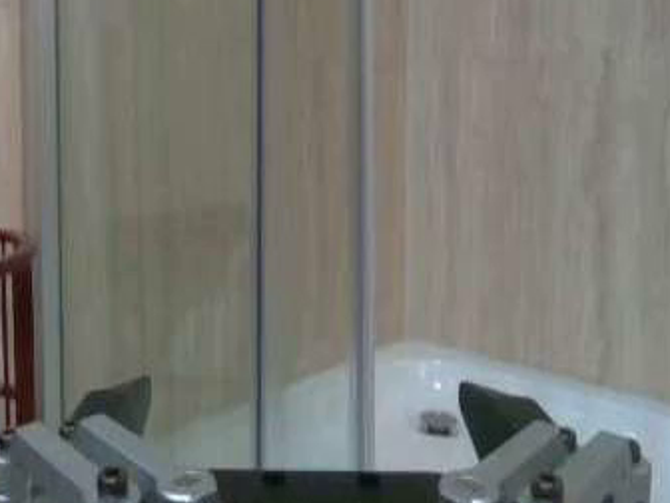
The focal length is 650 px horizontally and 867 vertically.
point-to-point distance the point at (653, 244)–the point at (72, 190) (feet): 3
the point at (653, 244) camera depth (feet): 4
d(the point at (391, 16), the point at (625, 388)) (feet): 2
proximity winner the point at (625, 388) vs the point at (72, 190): point at (72, 190)
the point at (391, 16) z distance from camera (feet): 4
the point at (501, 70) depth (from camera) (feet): 4
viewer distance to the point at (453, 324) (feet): 4
